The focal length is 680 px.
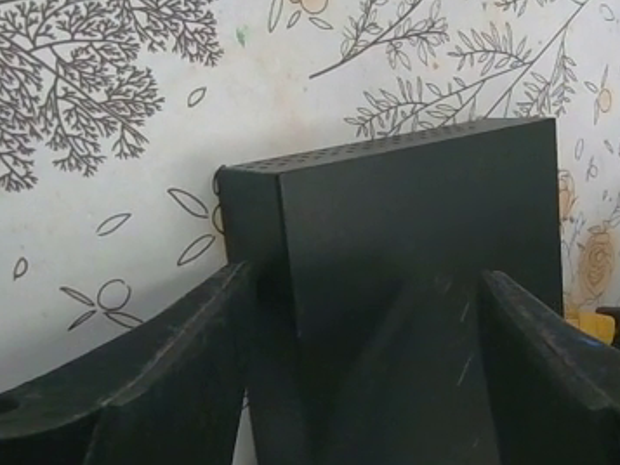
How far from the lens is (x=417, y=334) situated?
163 mm

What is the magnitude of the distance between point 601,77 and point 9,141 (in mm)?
211

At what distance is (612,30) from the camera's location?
0.828 feet

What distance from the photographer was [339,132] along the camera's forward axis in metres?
0.177

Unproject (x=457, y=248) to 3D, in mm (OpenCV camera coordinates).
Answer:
(37, 4, 168)

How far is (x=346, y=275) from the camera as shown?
148 millimetres

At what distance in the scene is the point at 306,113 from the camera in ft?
0.558

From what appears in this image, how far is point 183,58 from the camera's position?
0.489ft

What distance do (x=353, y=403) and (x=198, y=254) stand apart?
0.048 metres

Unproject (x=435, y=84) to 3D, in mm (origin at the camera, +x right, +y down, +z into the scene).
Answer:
(37, -44, 196)

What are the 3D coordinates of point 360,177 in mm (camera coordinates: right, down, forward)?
(11, -12, 147)

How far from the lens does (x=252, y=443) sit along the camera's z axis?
0.559ft

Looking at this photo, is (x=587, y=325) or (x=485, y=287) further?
(x=587, y=325)

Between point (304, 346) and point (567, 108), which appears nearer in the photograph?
point (304, 346)

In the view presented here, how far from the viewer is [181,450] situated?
98mm

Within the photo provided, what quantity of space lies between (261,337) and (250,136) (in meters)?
0.047

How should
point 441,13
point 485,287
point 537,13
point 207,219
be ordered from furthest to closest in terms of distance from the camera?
1. point 537,13
2. point 441,13
3. point 207,219
4. point 485,287

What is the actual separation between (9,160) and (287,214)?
0.053 metres

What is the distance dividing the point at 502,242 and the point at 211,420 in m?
0.099

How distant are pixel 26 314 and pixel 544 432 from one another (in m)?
0.098

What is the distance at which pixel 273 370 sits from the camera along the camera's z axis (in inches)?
6.00

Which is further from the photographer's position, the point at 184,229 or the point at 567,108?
the point at 567,108

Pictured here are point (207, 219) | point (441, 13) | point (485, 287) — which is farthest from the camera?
point (441, 13)
